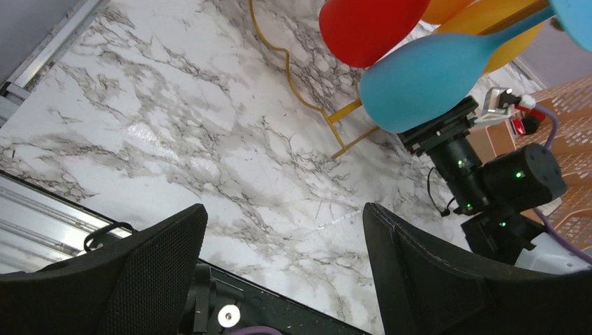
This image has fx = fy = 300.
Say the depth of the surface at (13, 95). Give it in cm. 34.0 cm.
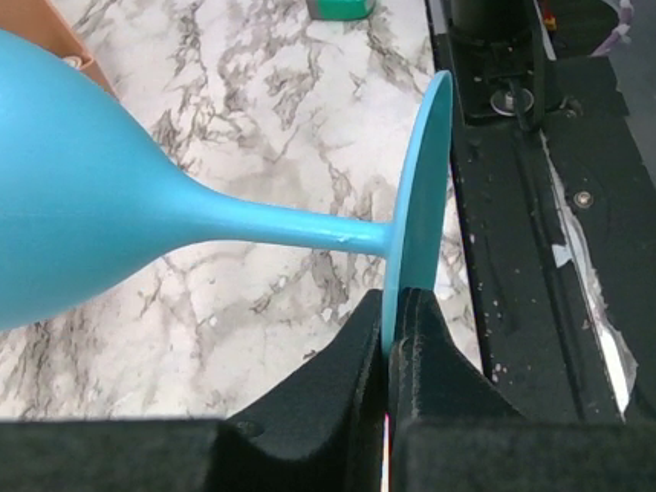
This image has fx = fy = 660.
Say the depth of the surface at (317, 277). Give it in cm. 40.7 cm.
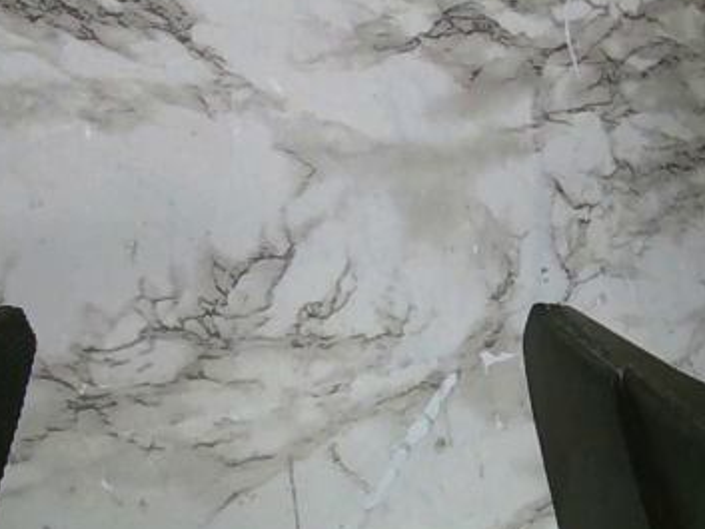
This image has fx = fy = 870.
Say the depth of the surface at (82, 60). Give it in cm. 24.4 cm.
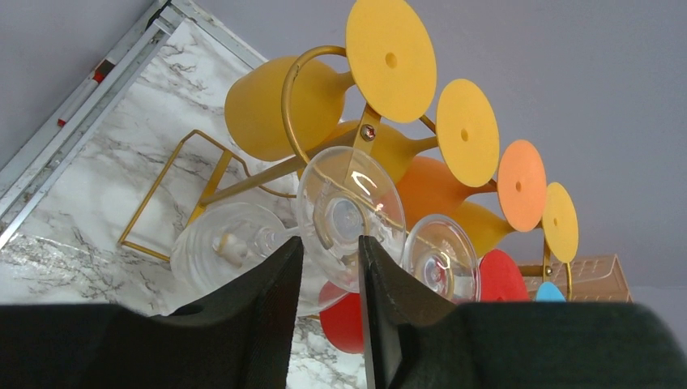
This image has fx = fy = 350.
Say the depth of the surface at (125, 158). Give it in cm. 40.9 cm.
